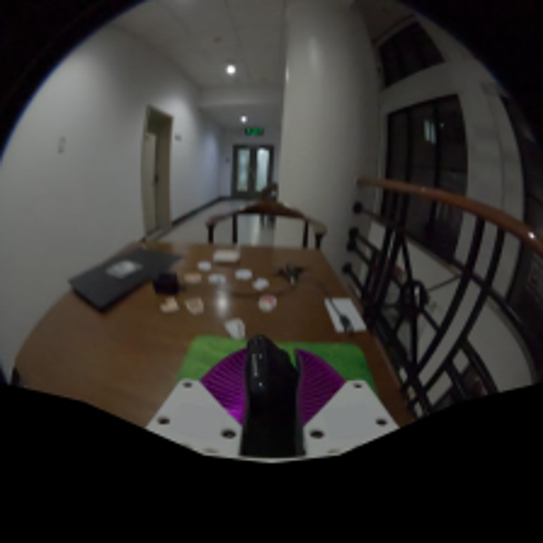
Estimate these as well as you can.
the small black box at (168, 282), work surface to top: 1.2 inches
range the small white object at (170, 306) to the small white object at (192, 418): 13.5 inches
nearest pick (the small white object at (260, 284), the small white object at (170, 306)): the small white object at (170, 306)
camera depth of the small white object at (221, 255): 22.3 inches
